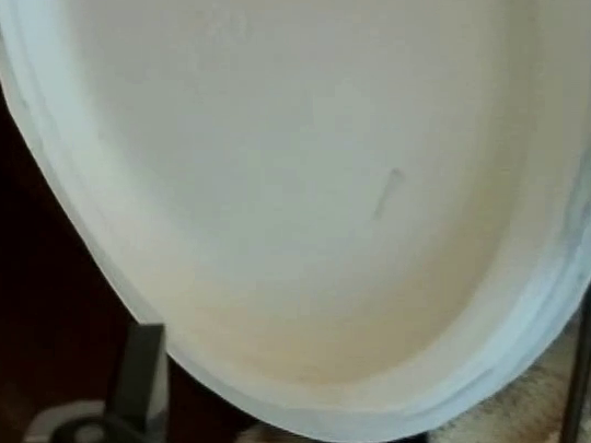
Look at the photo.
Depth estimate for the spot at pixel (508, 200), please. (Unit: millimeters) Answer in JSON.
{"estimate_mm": 208}
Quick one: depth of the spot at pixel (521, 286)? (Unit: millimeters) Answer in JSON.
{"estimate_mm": 200}
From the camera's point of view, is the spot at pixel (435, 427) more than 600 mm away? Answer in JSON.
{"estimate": false}
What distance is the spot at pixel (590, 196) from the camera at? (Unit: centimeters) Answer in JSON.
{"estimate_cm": 19.2}
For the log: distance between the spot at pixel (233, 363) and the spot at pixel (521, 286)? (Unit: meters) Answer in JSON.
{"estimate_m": 0.129}
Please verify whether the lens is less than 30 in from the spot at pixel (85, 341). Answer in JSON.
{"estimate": true}
